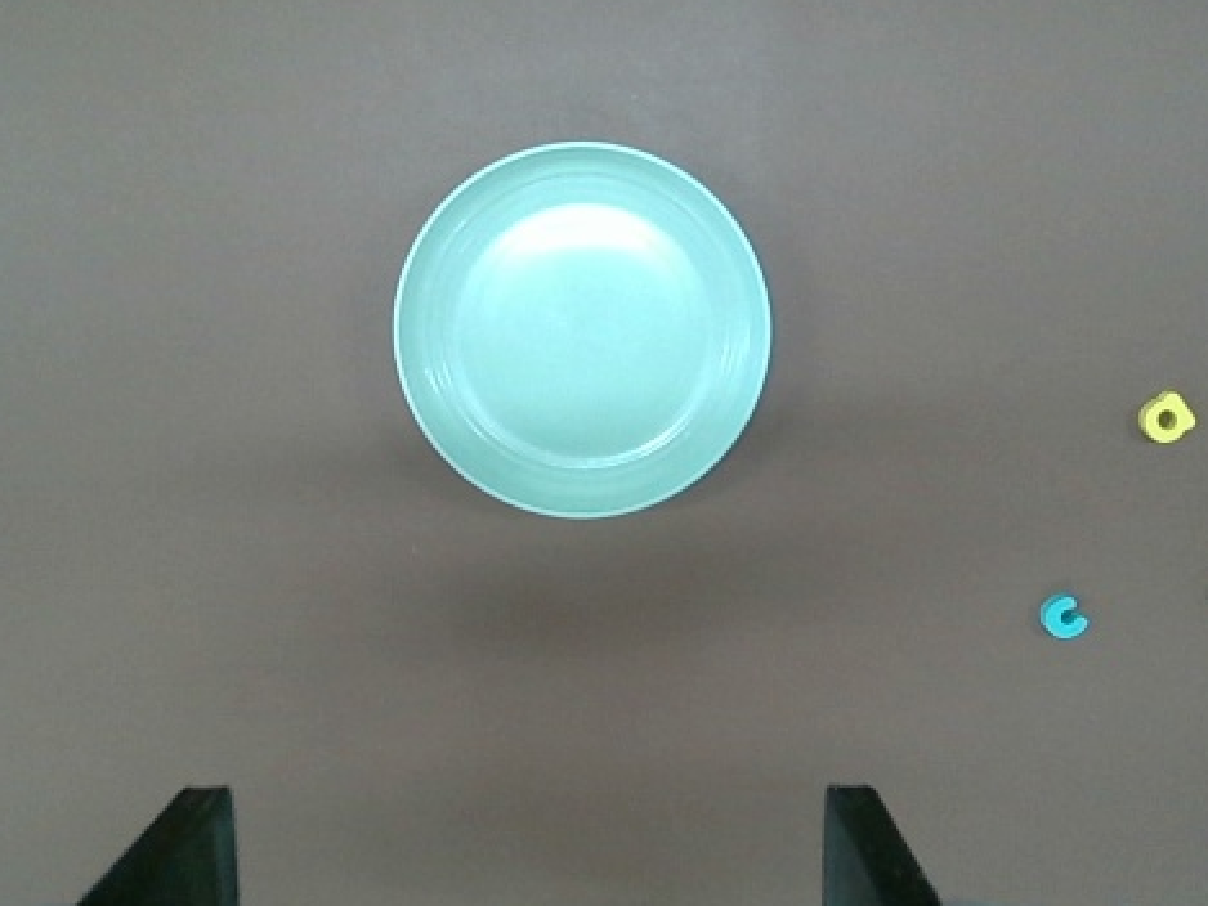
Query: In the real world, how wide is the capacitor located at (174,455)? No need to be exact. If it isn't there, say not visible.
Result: not visible
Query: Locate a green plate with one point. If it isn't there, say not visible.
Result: (585,333)
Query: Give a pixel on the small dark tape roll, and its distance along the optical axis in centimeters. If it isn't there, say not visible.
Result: not visible
